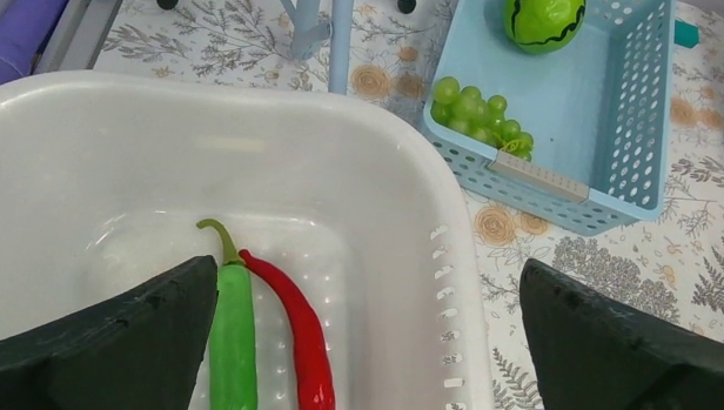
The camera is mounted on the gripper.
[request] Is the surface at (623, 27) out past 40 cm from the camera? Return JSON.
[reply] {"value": true}
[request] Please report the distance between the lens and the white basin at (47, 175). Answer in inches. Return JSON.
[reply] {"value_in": 12.0}
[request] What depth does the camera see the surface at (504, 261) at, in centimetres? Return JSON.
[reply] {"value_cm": 44.7}
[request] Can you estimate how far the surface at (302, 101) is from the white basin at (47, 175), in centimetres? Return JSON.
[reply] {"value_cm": 16.0}
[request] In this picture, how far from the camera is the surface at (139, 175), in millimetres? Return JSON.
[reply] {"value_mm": 354}
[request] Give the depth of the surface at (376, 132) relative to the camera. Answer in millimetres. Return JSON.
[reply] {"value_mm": 304}
